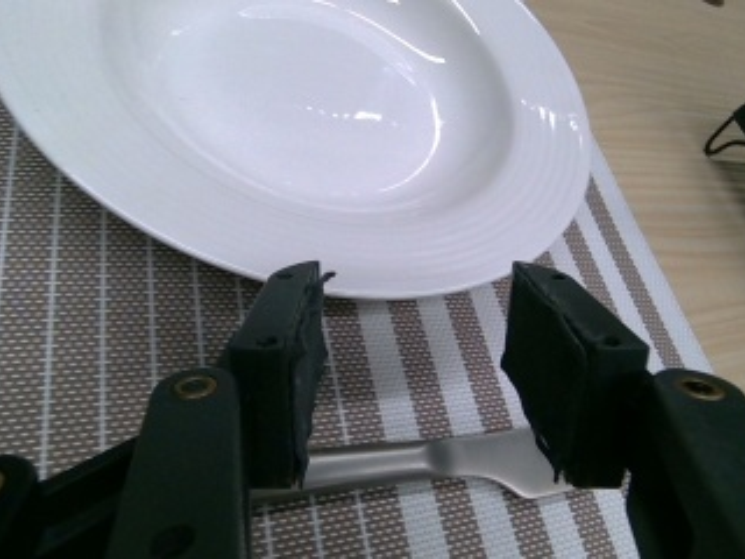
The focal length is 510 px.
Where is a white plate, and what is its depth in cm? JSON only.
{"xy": [352, 133], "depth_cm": 20.1}
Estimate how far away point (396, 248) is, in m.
0.149
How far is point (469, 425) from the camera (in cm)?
16.3
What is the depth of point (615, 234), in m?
0.232
